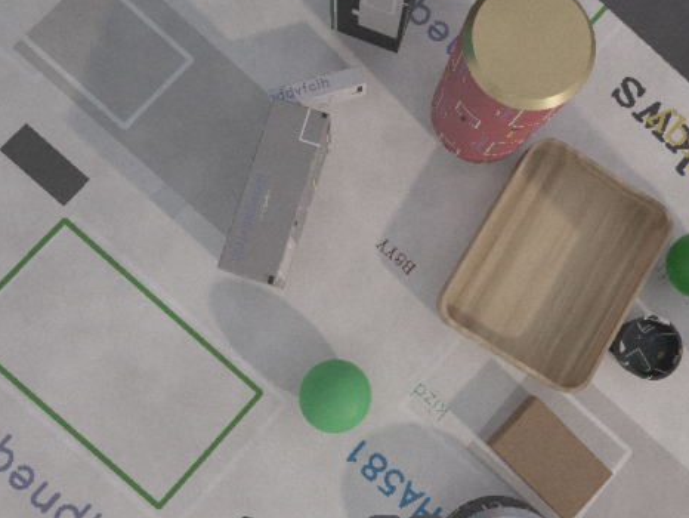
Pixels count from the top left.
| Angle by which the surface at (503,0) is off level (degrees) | 0 |
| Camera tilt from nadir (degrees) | 5 |
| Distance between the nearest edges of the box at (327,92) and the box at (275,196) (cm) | 0.4 |
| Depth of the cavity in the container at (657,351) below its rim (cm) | 1.5 |
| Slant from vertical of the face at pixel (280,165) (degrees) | 90 |
